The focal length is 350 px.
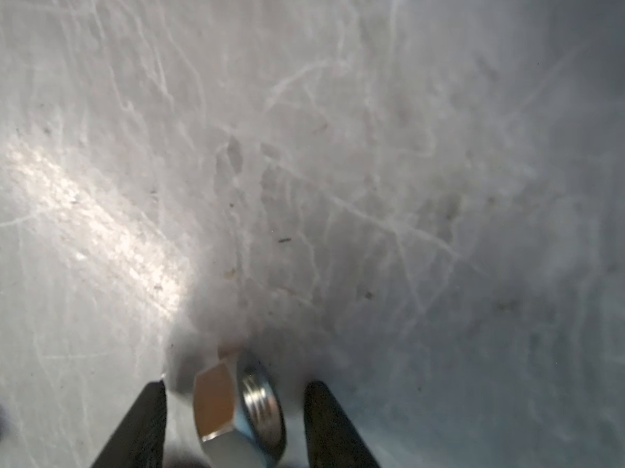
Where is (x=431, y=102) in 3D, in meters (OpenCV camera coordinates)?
(0.025, -0.027, 0.082)

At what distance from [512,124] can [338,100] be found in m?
0.04

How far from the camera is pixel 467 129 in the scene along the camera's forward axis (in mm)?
84

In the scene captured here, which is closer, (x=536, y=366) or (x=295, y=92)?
(x=295, y=92)

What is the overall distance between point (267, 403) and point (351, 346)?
0.03 metres

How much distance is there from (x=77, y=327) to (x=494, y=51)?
121 mm

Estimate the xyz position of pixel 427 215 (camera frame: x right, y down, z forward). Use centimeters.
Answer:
(2.5, -0.5, 9.0)

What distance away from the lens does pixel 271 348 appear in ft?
0.32

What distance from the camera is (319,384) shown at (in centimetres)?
9.5

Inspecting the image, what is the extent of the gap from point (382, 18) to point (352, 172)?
0.101ft

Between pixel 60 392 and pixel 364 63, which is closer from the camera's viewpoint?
pixel 364 63

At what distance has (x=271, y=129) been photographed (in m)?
0.08

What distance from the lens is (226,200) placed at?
0.278 feet

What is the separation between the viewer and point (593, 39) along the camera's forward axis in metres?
0.08

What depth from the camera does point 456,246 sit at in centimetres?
9.3

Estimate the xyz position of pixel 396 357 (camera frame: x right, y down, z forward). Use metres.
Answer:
(0.020, 0.029, 0.102)

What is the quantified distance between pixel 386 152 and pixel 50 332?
10.3 centimetres

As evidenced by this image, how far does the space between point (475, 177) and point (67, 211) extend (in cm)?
10.0

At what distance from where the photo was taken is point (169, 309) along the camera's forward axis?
9.3 centimetres

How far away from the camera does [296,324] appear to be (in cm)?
9.7
